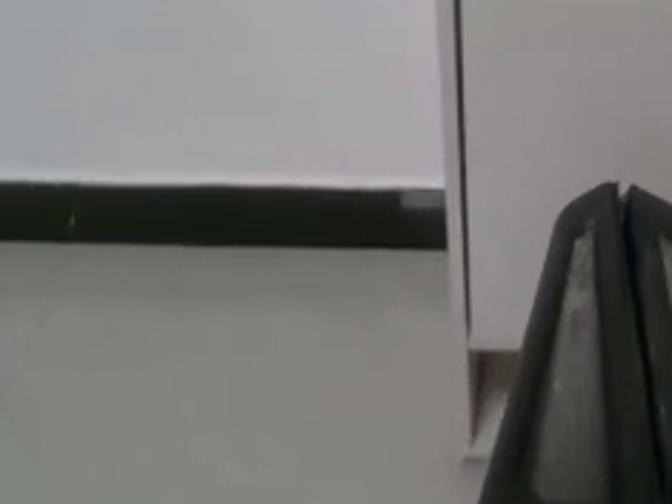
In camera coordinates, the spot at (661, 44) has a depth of 49.0 centimetres.
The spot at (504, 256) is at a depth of 60.2 centimetres.
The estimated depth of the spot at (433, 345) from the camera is 87.7 centimetres.
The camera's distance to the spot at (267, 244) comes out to 98.9 centimetres.
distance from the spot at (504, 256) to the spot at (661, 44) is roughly 17.4 centimetres
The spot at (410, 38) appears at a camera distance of 82.5 centimetres.
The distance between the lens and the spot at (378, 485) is 78.0 centimetres.
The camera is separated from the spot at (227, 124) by 91.7 centimetres.
